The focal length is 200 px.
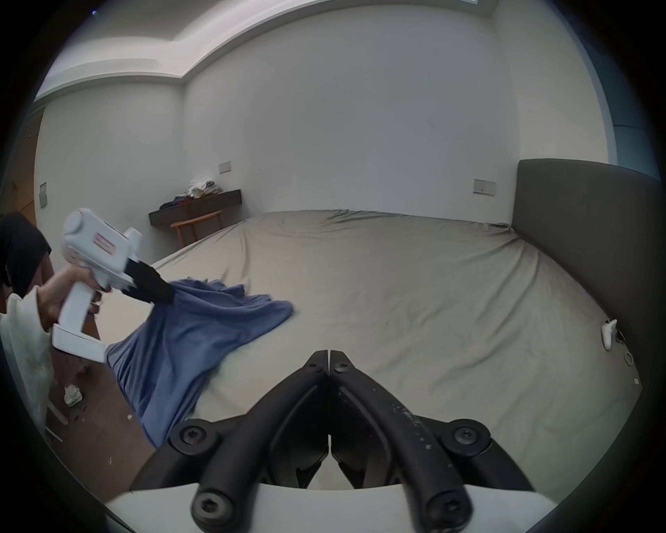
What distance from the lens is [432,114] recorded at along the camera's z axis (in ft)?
3.026

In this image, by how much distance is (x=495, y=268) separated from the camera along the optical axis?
0.538 metres

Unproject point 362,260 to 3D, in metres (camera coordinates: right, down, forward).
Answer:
(0.099, -0.022, 0.652)

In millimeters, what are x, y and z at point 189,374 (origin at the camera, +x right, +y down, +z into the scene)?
(-239, 180, 239)

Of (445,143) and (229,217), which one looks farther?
(229,217)

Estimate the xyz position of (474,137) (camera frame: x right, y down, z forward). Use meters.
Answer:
(0.925, -0.841, 0.882)

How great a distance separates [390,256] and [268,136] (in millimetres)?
1439

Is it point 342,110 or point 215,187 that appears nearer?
point 342,110

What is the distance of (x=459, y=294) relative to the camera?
435 mm

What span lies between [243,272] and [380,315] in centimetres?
45.6

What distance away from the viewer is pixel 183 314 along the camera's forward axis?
29.7 cm

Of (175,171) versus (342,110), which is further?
(175,171)

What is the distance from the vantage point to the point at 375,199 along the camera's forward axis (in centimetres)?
131.7

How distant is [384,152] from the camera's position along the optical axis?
3.793ft

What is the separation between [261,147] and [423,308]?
1.684 metres

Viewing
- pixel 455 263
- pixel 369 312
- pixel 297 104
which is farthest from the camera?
pixel 297 104

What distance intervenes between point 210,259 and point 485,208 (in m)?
1.645

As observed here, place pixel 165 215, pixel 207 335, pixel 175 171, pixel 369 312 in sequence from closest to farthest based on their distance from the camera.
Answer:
pixel 207 335
pixel 369 312
pixel 165 215
pixel 175 171

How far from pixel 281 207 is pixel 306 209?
234 millimetres

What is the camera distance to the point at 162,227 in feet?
5.306

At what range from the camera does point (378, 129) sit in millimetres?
1094

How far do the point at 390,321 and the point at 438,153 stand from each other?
47.77 inches

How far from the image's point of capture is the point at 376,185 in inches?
50.03
